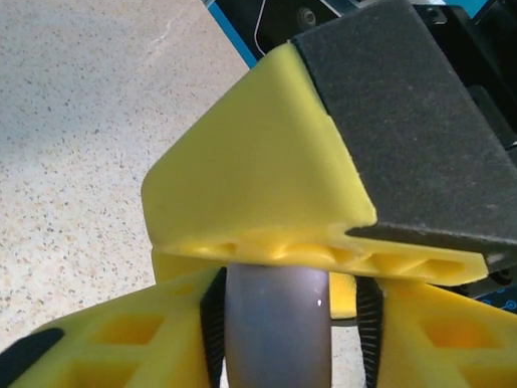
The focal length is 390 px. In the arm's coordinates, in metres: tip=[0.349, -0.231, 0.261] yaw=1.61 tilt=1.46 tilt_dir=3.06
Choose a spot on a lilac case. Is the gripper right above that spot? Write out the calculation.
Lilac case: at (276, 326)
Going straight down, the gripper lands at: (293, 289)
Offset right in the image ≈ -0.013 m
Offset up in the image ≈ -0.018 m
Image right, in the arm's axes = (cos(yaw), sin(yaw)) = (cos(1.61), sin(1.61)) = (-0.039, 0.999)
Image up, in the arm's axes = (-sin(yaw), cos(yaw)) = (-0.999, -0.039)
Move = offset right × image right + offset up × image up = -0.013 × (-0.039, 0.999) + (-0.018) × (-0.999, -0.039) = (0.018, -0.012) m
Goal = tip + move = (0.349, -0.231) + (0.018, -0.012) = (0.367, -0.243) m
Length of the move = √(0.018² + (-0.012)²) = 0.022 m
Lined up (within 0.02 m)? 0.022 ≥ 0.02, so no
